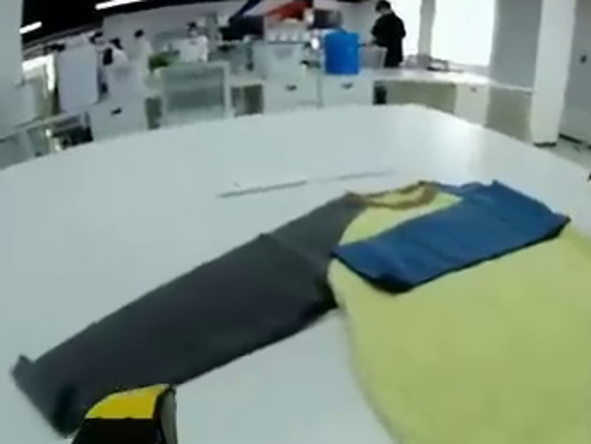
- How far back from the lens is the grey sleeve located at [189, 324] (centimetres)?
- 27.8 centimeters
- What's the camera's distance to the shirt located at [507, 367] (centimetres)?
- 20.7 centimeters
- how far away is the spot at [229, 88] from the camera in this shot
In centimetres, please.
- 221.6 centimeters
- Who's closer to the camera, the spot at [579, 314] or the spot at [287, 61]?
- the spot at [579, 314]
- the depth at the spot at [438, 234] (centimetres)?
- 36.6 centimeters
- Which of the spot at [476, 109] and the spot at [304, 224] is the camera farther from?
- the spot at [476, 109]
